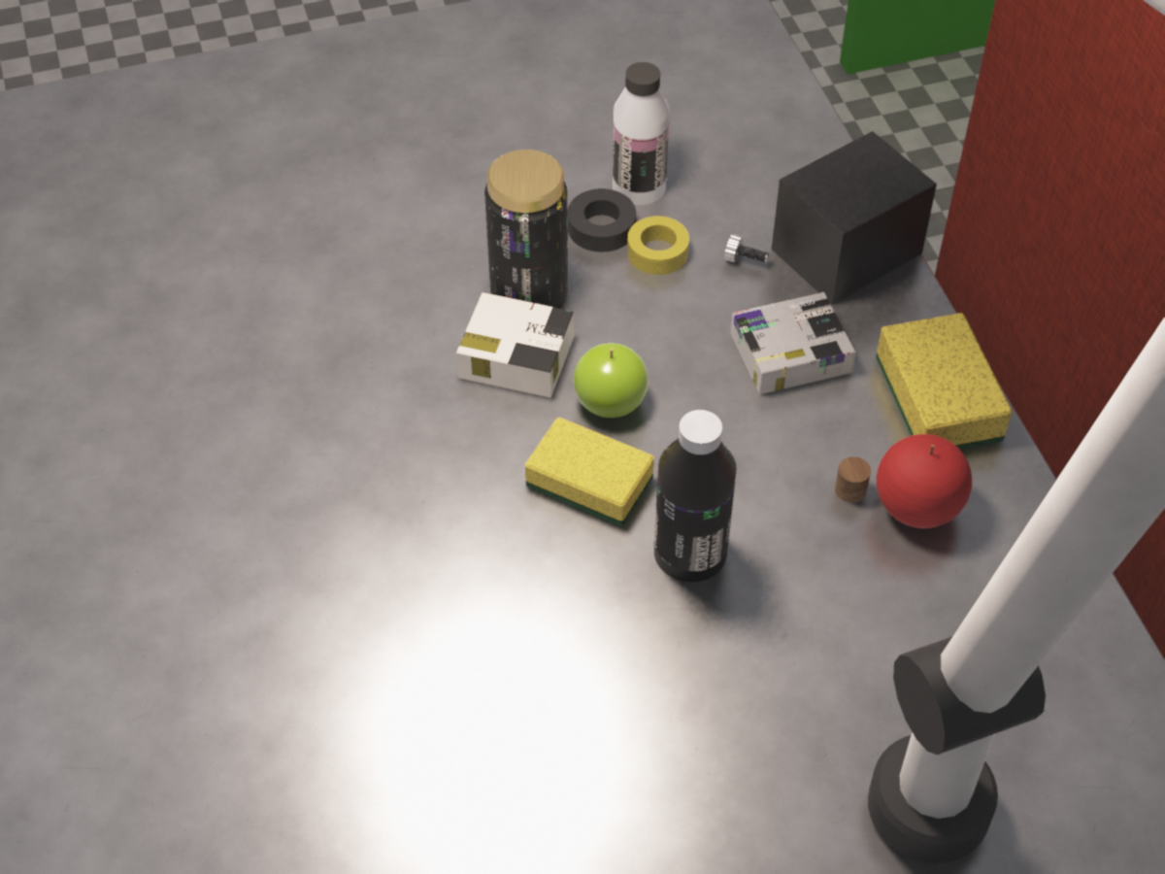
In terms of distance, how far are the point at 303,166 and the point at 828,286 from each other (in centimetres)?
50.0

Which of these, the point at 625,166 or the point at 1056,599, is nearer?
the point at 1056,599

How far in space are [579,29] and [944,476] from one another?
671 mm

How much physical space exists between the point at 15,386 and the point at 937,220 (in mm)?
1836

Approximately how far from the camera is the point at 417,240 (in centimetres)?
159.1

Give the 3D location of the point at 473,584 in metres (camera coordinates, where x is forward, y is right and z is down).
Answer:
(1.360, -0.083, 0.112)

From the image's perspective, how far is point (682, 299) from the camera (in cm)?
154.6

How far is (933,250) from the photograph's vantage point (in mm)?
2908

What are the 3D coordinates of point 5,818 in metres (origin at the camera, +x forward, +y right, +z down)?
(1.238, -0.401, 0.265)

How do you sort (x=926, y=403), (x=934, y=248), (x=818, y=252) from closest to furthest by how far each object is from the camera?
(x=926, y=403), (x=818, y=252), (x=934, y=248)

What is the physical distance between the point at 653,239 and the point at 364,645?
0.480 meters

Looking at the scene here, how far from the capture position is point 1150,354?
765 millimetres

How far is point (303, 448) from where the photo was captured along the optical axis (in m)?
1.443

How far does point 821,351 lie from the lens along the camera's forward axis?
147.1 centimetres

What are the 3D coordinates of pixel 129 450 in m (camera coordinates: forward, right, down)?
(1.441, -0.366, 0.011)

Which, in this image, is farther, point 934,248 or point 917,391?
point 934,248

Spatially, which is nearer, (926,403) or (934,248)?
(926,403)

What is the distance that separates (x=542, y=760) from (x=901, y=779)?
251mm

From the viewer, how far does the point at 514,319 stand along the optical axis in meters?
1.486

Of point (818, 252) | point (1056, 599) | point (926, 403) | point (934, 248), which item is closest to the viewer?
point (1056, 599)

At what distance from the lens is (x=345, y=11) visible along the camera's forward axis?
329.3 cm

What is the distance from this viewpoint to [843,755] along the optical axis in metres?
1.269

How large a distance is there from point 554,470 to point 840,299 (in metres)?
0.322
